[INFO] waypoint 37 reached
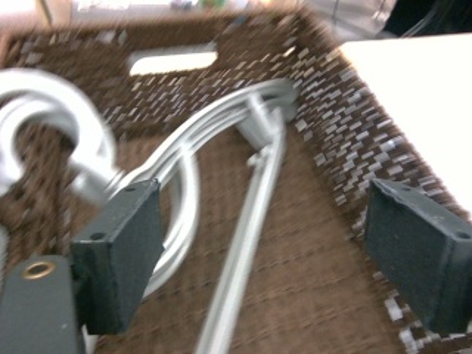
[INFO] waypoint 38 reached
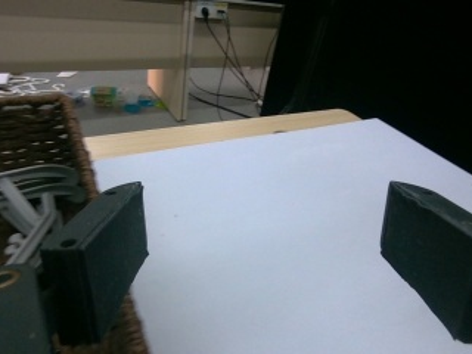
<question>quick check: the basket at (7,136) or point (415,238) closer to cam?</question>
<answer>Going with point (415,238).</answer>
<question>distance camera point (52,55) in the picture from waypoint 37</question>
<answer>26.4 centimetres, roughly.</answer>
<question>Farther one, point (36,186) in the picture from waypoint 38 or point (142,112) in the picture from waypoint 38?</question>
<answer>Point (142,112) in the picture from waypoint 38 is more distant.</answer>
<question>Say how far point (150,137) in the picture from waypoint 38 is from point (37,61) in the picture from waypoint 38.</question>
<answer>Just about 123.2 centimetres.</answer>
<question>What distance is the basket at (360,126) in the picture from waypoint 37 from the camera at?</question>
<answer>The depth is 25.0 centimetres.</answer>
